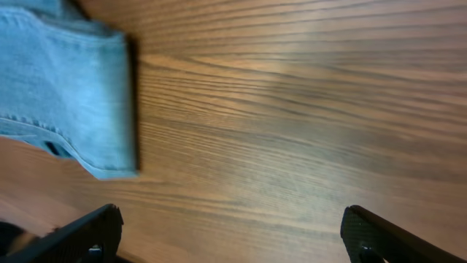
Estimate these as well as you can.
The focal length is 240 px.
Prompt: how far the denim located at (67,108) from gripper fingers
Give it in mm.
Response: Approximately 295 millimeters.

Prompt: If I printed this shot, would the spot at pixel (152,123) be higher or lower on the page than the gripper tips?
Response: Higher.

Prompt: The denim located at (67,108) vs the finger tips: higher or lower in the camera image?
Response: Higher.

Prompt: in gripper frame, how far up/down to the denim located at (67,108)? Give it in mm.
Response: Down 26 millimeters.

